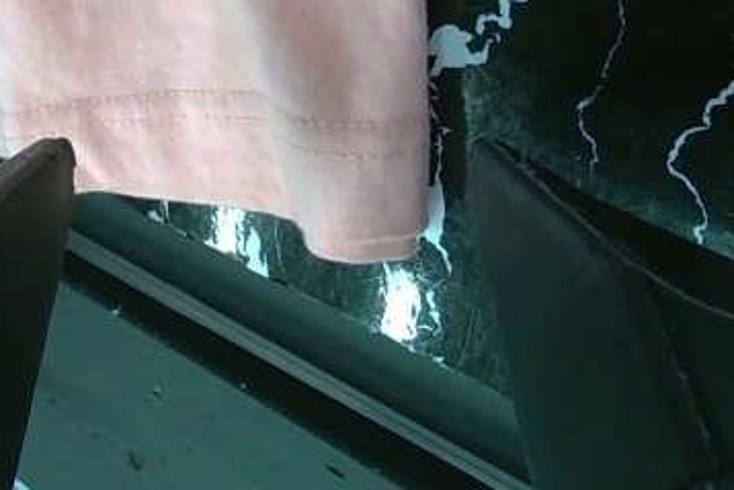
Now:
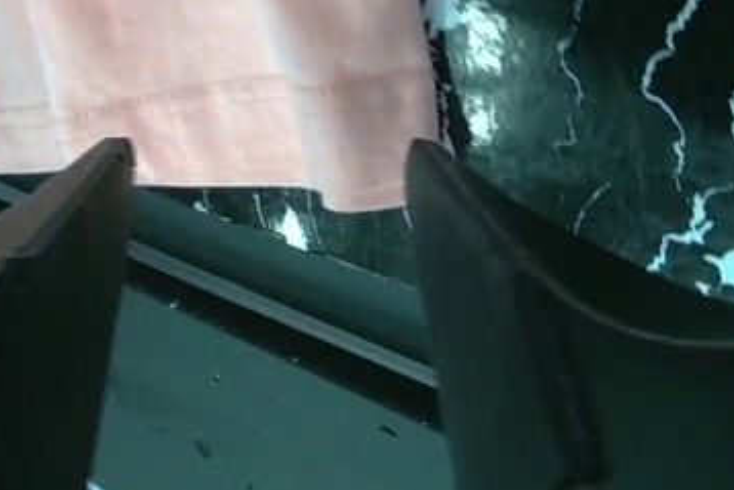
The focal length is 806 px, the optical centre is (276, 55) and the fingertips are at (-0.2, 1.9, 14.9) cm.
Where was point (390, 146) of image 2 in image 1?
[381, 199]
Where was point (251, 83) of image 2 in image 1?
[226, 97]
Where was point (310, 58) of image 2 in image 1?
[301, 85]
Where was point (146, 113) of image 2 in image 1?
[105, 116]
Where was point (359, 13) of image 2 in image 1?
[361, 41]
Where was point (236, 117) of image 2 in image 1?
[206, 132]
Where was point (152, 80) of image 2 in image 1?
[115, 81]
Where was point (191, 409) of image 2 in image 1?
[126, 419]
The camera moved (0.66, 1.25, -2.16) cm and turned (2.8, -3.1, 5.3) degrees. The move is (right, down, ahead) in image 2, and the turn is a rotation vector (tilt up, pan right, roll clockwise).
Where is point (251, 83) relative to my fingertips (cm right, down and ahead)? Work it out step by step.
Same point in image 1: (226, 97)
Lens distortion: small
Corrected for the turn = (226, 97) rotated by (-2.8, 3.1, -5.3) degrees = (275, 139)
Shift in y = 139 − 83 = 56 px
Pixels from centre = 139 − 55 = 84 px
Depth = (focal length × move down − pixels from centre × move ahead) / shift = (806 × 1.25 − 84 × (-2.16)) / 56 = (1007.5 − (-181.44)) / 56 = 1188.94 / 56 = 21.2 cm
Right of the camera = (x − centre x) × depth / focal length = (251 − 276) × 21.2 / 806 = -0.7 cm
Down from the camera = (y − centre y) × depth / focal length = (83 − 55) × 21.2 / 806 = 0.7 cm
From the fingertips = (right, down, depth) − fingertips = (-0.7, 0.7, 21.2) − (-0.2, 1.9, 14.9) = (-0.5, -1.2, 6.3) cm
Would the fingertips close on that exact spot? no
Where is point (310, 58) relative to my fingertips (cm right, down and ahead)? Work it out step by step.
Same point in image 1: (301, 85)
Lens distortion: small
Corrected for the turn = (301, 85) rotated by (-2.8, 3.1, -5.3) degrees = (349, 120)
Shift in y = 120 − 58 = 62 px
Pixels from centre = 120 − 55 = 65 px
Depth = (focal length × move down − pixels from centre × move ahead) / shift = (806 × 1.25 − 65 × (-2.16)) / 62 = (1007.5 − (-140.4)) / 62 = 1147.9 / 62 = 18.5 cm
Right of the camera = (x − centre x) × depth / focal length = (310 − 276) × 18.5 / 806 = 0.8 cm
Down from the camera = (y − centre y) × depth / focal length = (58 − 55) × 18.5 / 806 = 0.1 cm
From the fingertips = (right, down, depth) − fingertips = (0.8, 0.1, 18.5) − (-0.2, 1.9, 14.9) = (1.0, -1.8, 3.6) cm
Would the fingertips close on that exact spot? no
